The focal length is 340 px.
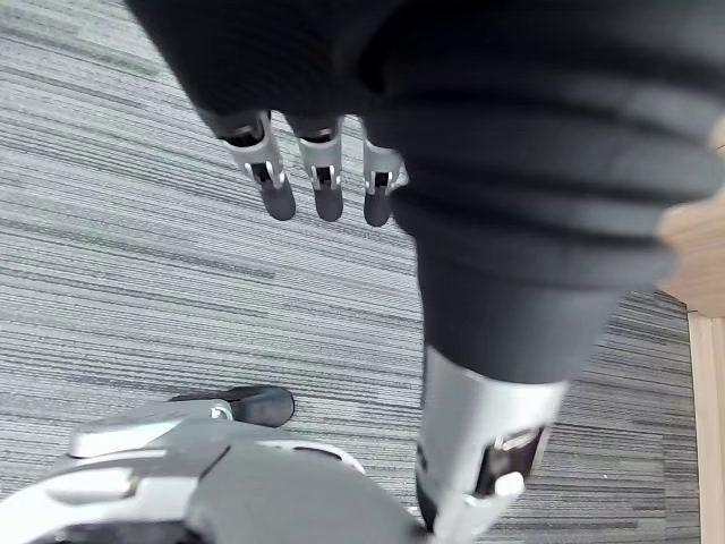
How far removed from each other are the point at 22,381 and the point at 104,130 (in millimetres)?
398

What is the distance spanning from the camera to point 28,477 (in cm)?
45.1

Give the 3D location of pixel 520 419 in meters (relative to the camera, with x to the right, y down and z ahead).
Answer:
(0.027, 0.026, 0.062)

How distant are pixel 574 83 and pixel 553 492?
0.88m

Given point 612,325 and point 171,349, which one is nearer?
point 171,349

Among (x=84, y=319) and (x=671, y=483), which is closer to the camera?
(x=84, y=319)

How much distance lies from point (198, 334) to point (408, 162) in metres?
0.58

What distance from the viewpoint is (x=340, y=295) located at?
634 mm

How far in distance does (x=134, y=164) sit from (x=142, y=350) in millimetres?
302

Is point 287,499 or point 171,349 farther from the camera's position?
point 171,349

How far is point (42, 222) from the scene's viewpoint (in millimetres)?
507

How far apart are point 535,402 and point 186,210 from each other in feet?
2.08

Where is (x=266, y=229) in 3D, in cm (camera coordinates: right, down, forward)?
(-18.8, -9.0, 61.1)

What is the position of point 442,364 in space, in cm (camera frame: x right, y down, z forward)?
(1.3, 1.5, 6.1)

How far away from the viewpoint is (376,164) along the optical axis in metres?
0.14

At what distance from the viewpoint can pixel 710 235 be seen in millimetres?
664

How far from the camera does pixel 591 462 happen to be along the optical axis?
2.419 ft

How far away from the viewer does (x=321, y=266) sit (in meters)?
0.63

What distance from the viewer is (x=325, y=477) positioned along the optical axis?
9.7 cm

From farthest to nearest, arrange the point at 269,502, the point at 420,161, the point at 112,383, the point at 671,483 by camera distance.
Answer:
the point at 671,483
the point at 112,383
the point at 269,502
the point at 420,161

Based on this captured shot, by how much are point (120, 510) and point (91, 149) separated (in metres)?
0.63

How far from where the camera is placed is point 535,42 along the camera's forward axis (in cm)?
3.8

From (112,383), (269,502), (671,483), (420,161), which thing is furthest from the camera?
(671,483)
